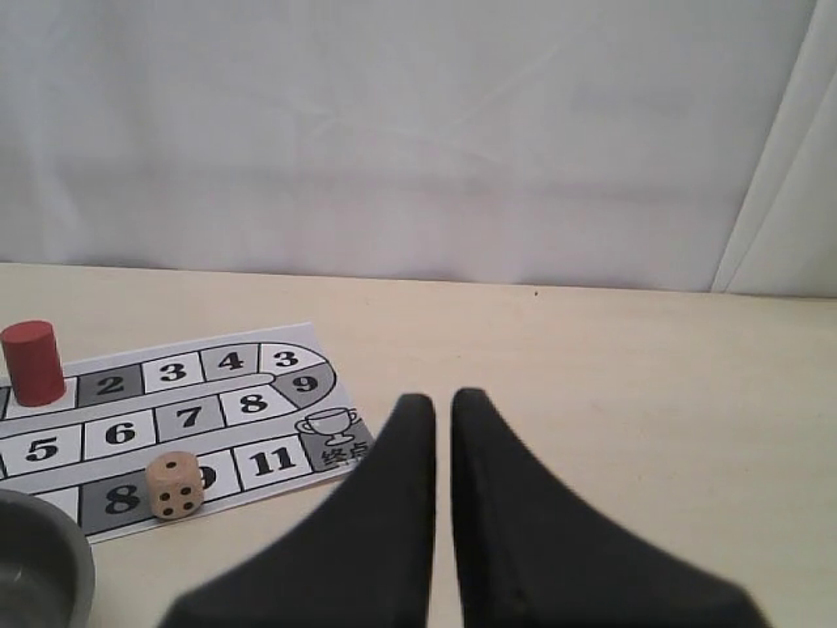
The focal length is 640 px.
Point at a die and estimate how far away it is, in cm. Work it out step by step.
Pixel: (173, 474)
Edge pixels: (169, 453), (180, 518)
Apparent size = sqrt((180 - 169)**2 + (518 - 453)**2) = 66 px
Physical size ~ 3.9 cm
Distance from the camera = focal length * physical size / apparent size = 640 * 3.9 / 66 = 37.8 cm
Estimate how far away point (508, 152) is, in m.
0.67
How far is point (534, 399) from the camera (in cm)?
52.2
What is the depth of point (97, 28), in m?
0.62
